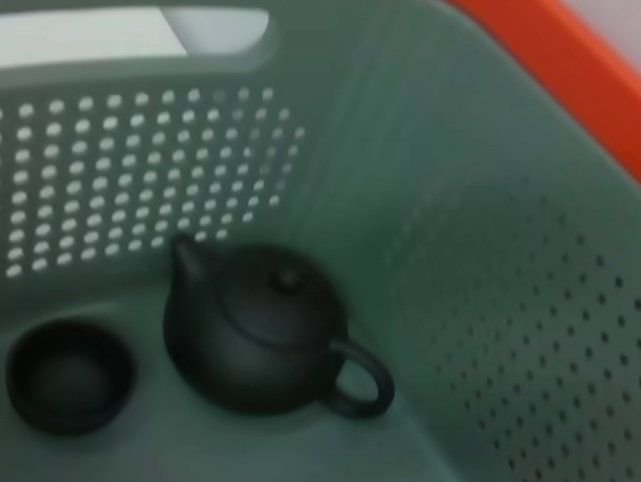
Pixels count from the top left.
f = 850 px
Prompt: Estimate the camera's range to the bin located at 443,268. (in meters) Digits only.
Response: 0.36

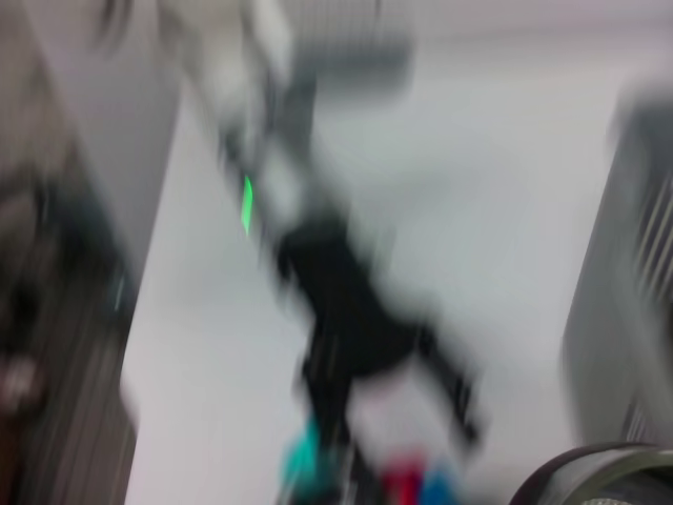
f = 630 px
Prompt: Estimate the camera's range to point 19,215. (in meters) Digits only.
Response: 1.70

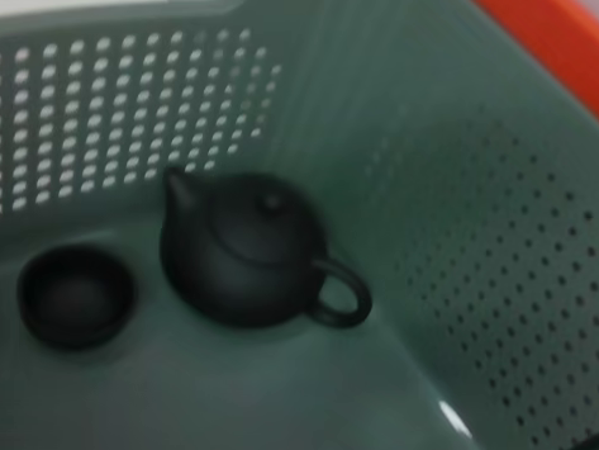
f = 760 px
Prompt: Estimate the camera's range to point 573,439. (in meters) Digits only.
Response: 0.32

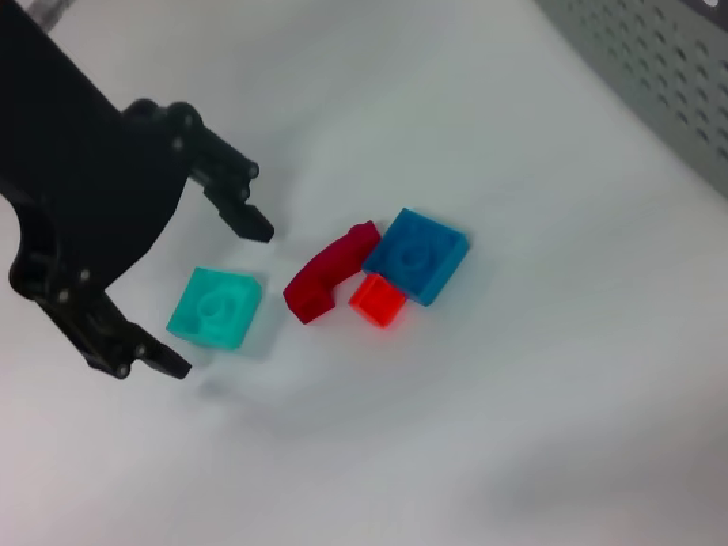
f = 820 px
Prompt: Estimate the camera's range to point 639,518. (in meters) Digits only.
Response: 0.27

